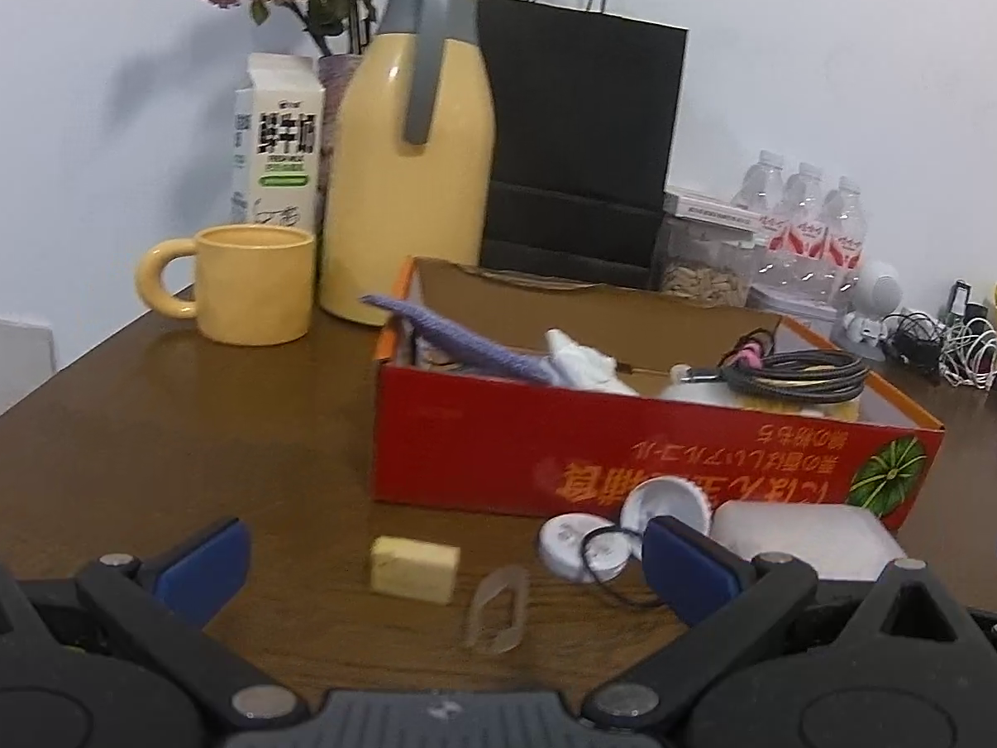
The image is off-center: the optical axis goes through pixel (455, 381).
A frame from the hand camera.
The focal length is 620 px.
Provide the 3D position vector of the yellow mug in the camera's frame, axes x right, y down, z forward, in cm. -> (-14.1, -7.2, 42.8)
